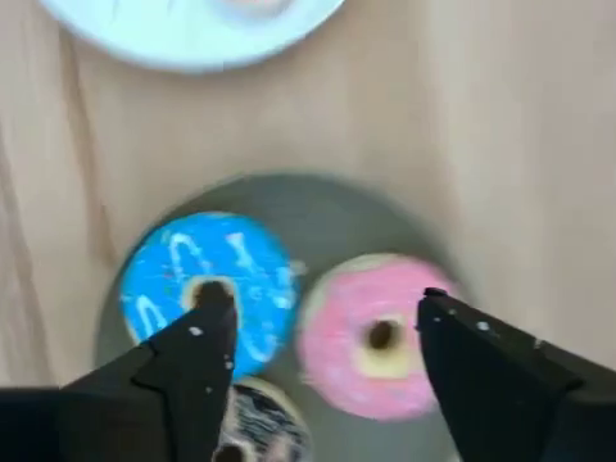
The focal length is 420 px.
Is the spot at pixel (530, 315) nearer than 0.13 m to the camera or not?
no
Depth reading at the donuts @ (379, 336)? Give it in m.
About 0.189 m from the camera.
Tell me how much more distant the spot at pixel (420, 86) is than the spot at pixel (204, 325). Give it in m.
Just about 0.126 m.
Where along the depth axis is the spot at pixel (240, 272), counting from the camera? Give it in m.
0.179 m, roughly.
